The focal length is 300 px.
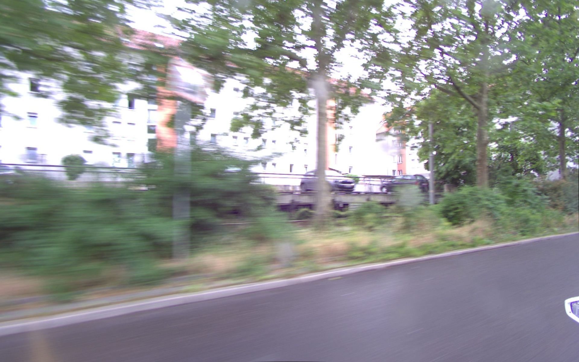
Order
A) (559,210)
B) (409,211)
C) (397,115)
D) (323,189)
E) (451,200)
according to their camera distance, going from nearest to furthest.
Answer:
(323,189) → (409,211) → (451,200) → (397,115) → (559,210)

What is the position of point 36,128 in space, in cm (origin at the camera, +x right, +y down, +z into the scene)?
(-2046, -418, 2385)

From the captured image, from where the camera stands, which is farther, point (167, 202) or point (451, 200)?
point (451, 200)

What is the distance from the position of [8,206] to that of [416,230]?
26.2 ft

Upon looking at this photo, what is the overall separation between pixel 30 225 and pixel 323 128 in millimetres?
5805

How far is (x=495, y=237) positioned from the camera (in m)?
8.30

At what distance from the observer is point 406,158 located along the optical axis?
53558 millimetres

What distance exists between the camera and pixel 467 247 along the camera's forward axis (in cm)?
721

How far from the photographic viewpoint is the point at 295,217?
13127mm

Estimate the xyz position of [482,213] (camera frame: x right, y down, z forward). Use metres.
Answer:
(5.59, 0.84, 8.71)

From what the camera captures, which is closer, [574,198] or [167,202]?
[167,202]

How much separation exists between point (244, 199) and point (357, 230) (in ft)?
8.07

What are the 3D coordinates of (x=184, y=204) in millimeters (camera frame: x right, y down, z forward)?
(-1834, 346, 5074)

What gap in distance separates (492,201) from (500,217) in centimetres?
56

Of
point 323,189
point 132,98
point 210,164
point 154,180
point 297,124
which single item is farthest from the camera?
point 297,124

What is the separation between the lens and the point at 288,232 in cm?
509

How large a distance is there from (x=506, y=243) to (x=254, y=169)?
24.1ft

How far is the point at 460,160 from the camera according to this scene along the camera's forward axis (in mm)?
20342

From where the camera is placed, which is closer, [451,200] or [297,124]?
[451,200]

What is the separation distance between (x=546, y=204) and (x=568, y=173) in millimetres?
5431

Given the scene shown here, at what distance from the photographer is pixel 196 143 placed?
6671 millimetres

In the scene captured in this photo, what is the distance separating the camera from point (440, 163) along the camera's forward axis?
21.0m

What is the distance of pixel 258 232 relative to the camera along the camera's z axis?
19.2ft
